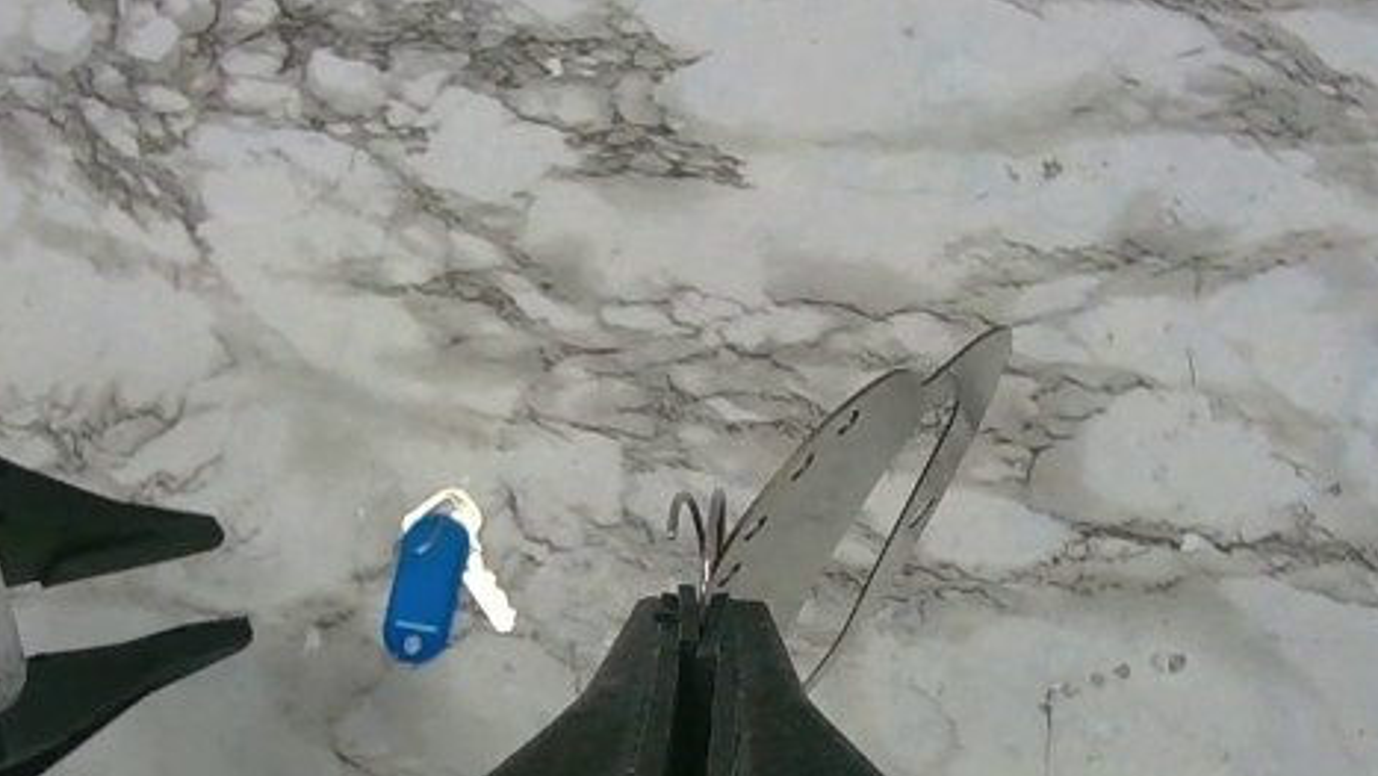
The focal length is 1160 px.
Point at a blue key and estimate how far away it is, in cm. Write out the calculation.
Location: (435, 550)
Edges: (407, 662), (443, 513)
Apparent span = √((443 − 407)² + (662 − 513)²) = 153 px
Physical span ≈ 4.9 cm
Distance from the camera = focal length × physical span / apparent span = 1160 × 4.9 / 153 = 37.2 cm
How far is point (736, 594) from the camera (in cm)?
14.8
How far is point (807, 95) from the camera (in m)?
0.409
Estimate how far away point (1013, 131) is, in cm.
39.4
